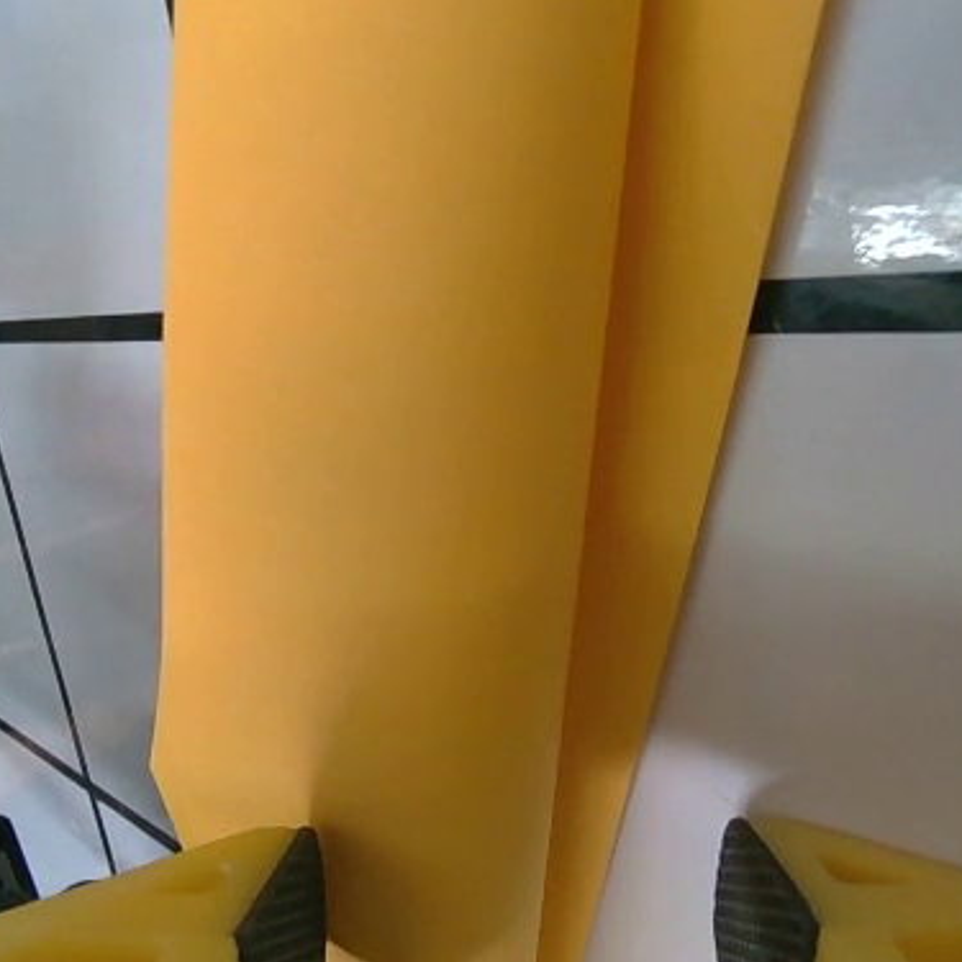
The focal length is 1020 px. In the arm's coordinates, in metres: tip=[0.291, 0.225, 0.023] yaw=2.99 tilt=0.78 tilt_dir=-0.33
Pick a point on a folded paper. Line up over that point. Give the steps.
Folded paper: pixel (429, 388)
Going straight down, the gripper lands at: (524, 874)
Error right in the image ~ -0.002 m
Error up in the image ~ 0.046 m
Image right, in the arm's axes = (cos(yaw), sin(yaw)) = (cos(2.99), sin(2.99)) = (-0.989, 0.151)
Image up, in the arm's axes = (-sin(yaw), cos(yaw)) = (-0.151, -0.989)
Move = error right * image right + error up * image up = -0.002 * (-0.989, 0.151) + 0.046 * (-0.151, -0.989) = (-0.005, -0.046) m
Goal = tip + move = (0.291, 0.225) + (-0.005, -0.046) = (0.286, 0.179) m
Distance to move = sqrt((-0.005)**2 + (-0.046)**2) = 0.046 m
Already lined up (within 0.02 m)? 0.046 >= 0.02, so no
